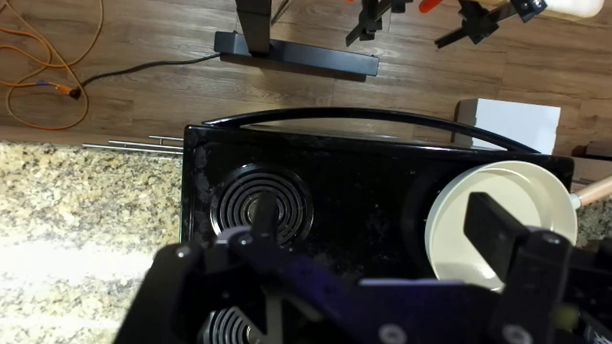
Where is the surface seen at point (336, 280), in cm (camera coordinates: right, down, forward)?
(0.7, 2.7, 9.0)

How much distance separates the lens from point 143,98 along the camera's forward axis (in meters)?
1.475

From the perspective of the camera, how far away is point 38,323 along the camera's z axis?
0.681 m

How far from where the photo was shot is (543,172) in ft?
2.117

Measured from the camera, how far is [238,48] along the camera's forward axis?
140.3 cm

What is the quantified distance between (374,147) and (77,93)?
135.9cm

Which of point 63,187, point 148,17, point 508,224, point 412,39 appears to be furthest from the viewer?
point 412,39

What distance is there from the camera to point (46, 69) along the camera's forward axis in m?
1.416

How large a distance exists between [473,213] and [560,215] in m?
0.661

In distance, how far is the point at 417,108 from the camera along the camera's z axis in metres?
1.624

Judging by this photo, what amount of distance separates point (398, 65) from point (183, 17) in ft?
3.072

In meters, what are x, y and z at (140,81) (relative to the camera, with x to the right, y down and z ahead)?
(-0.700, -0.379, 1.462)

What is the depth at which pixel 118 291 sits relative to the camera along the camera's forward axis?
2.268ft

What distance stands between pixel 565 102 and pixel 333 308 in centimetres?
208.0

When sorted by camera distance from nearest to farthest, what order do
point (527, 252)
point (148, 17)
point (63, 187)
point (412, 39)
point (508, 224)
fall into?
point (527, 252) → point (508, 224) → point (63, 187) → point (148, 17) → point (412, 39)

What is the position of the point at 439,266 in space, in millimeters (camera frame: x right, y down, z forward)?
(253, 181, 679)

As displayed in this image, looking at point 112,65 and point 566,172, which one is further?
point 112,65

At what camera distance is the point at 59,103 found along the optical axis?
1.442m

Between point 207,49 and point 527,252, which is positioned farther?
point 207,49

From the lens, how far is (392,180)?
0.674 meters

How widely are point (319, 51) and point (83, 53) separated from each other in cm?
95.6

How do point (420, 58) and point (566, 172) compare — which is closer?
point (566, 172)

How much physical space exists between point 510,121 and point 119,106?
1688mm
